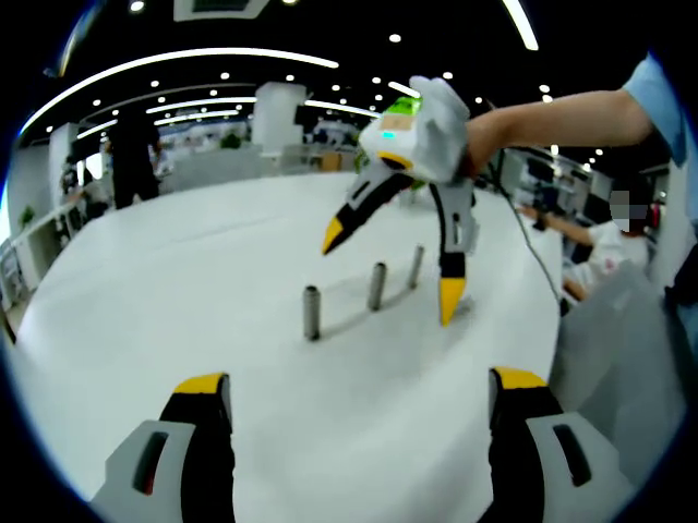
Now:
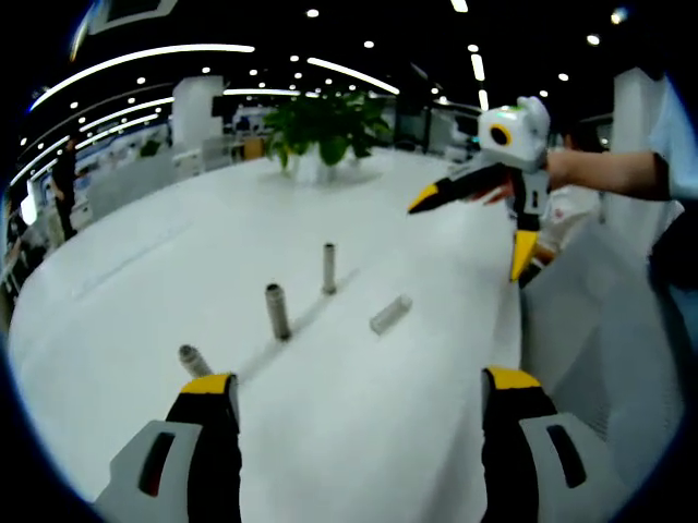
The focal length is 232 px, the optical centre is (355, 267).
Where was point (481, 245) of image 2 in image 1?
[533, 279]
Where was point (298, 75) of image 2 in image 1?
[378, 97]
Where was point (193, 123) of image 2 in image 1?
[274, 127]
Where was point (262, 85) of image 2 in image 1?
[343, 101]
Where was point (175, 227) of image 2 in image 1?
[268, 215]
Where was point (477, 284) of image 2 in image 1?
[524, 307]
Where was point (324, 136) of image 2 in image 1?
hidden
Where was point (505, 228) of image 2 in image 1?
[556, 270]
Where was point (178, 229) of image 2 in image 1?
[272, 217]
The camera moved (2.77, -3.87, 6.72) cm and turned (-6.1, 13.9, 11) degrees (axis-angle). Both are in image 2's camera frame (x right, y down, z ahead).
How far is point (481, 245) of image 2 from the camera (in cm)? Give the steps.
In image 1: (533, 279)
Lens distortion: too large to triangulate
Estimated depth ≈ 38.1 cm
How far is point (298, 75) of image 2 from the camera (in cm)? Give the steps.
In image 1: (378, 97)
Lens distortion: too large to triangulate
Estimated depth ≈ 408.1 cm
